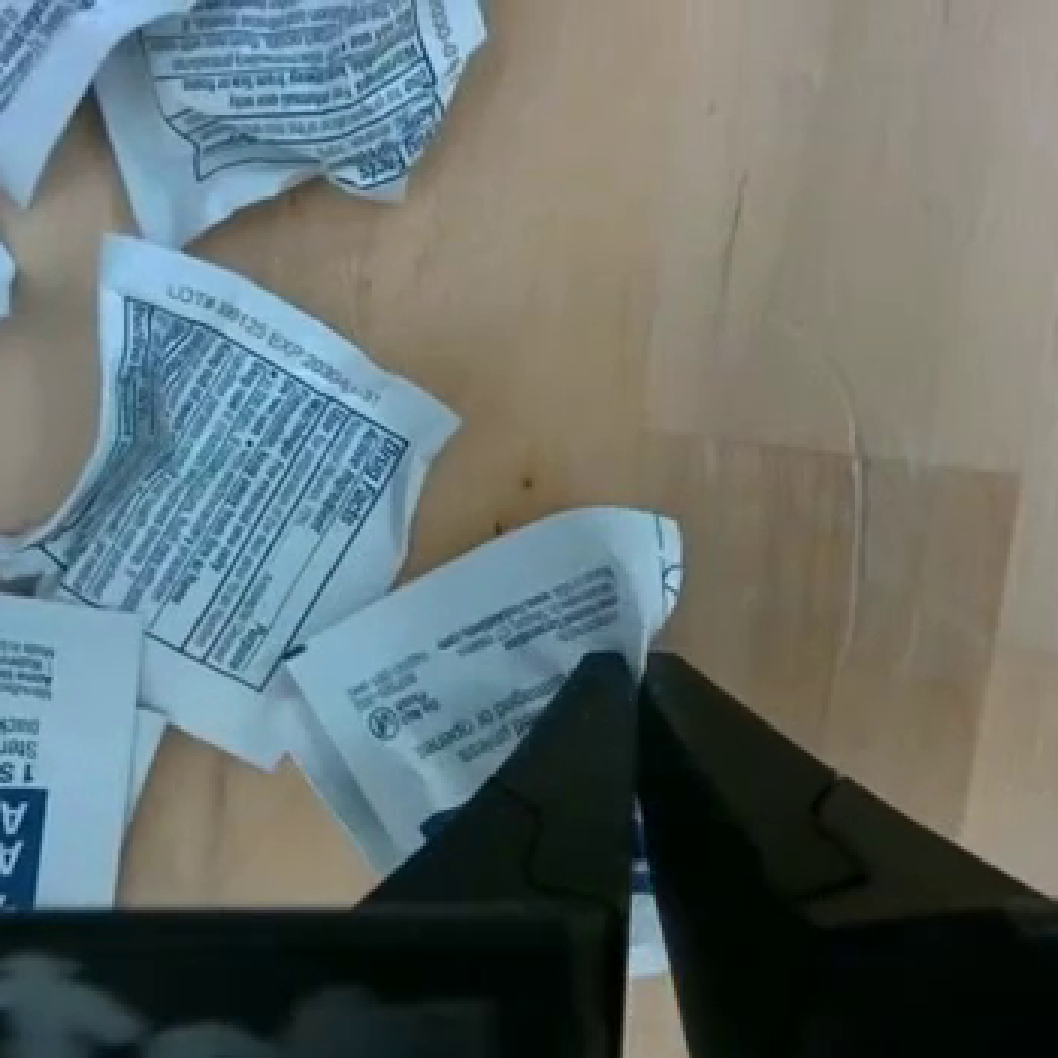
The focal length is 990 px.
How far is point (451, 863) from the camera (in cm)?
6.3
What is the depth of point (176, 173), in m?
0.106
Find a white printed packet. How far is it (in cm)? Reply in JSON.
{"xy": [267, 95], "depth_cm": 10.0}
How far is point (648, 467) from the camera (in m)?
0.112
